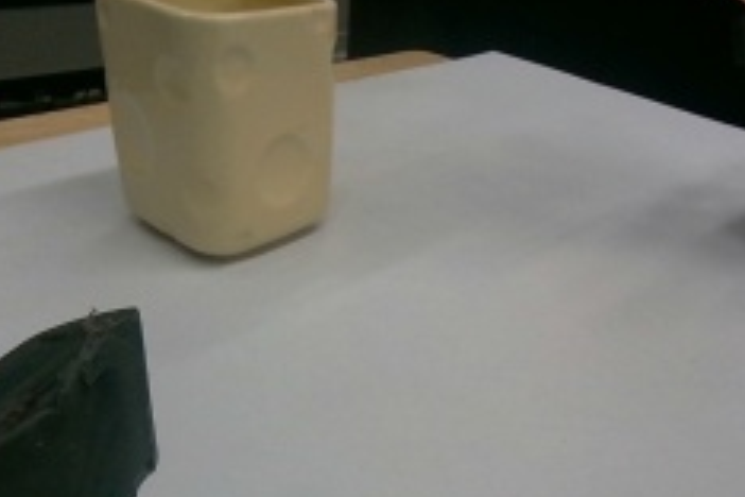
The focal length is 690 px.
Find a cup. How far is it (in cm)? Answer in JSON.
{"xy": [218, 36], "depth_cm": 26.2}
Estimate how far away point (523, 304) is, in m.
0.323
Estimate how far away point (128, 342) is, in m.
0.082
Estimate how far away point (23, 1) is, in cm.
154.2
